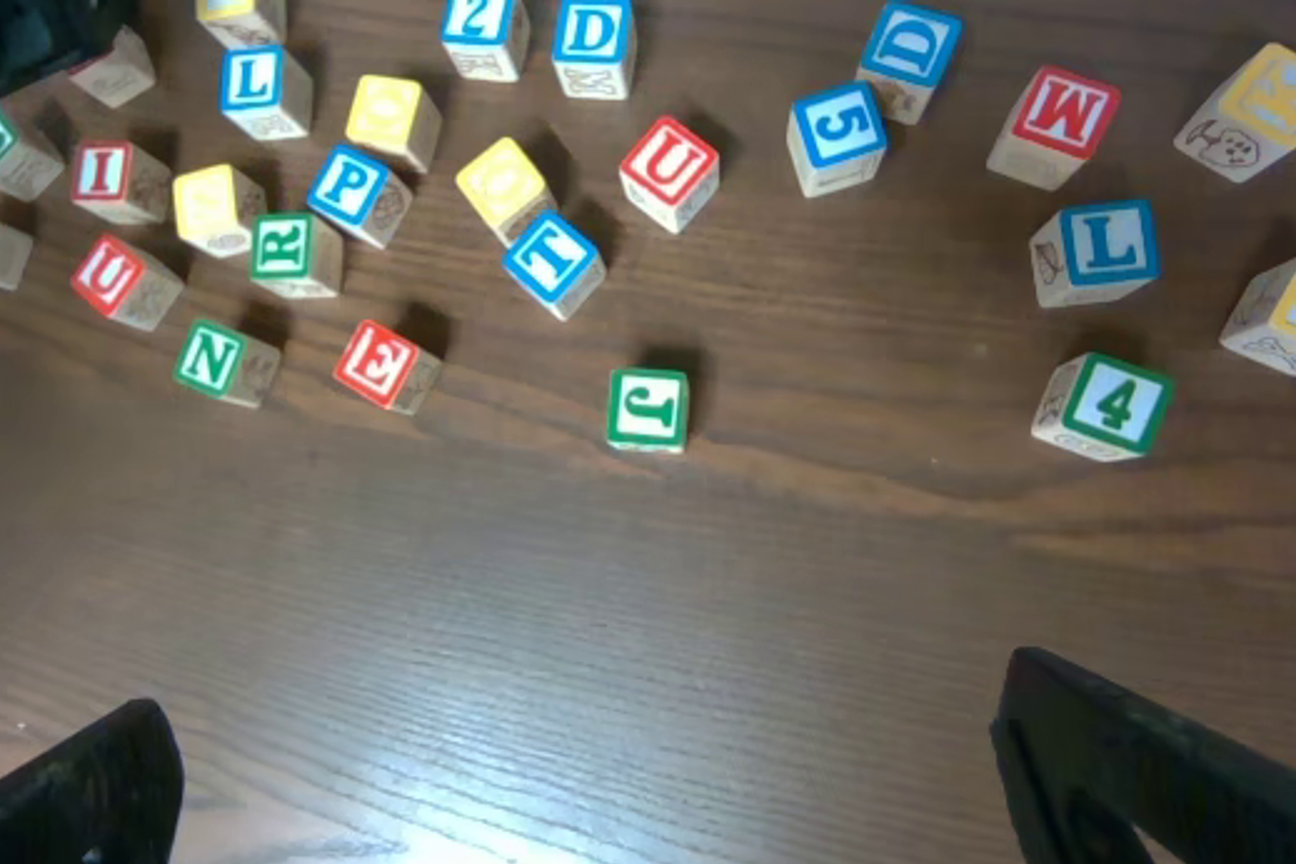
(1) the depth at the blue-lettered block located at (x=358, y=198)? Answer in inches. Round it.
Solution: 14 in
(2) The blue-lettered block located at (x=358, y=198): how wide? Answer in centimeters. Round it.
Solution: 4 cm
